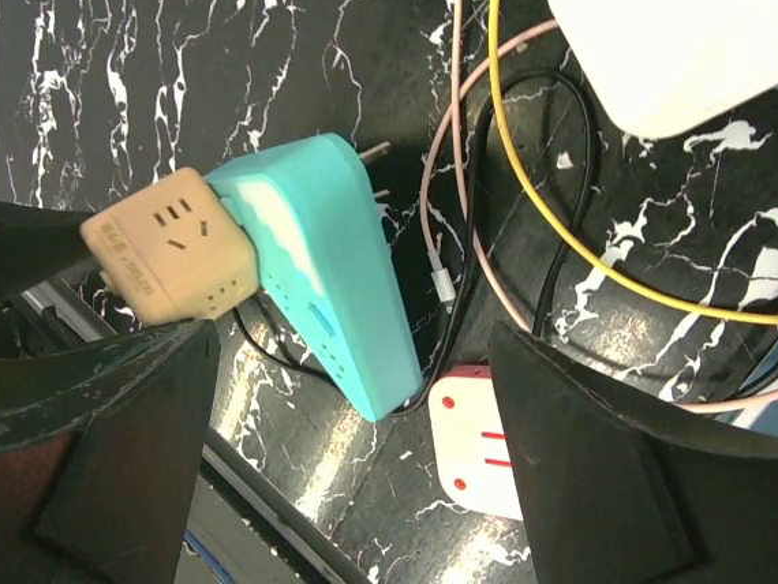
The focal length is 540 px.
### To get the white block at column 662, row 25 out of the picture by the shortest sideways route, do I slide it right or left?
Right

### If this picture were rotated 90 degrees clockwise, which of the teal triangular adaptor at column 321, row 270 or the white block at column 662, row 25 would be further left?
The teal triangular adaptor

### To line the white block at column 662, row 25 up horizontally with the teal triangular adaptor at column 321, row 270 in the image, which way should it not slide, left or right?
Right

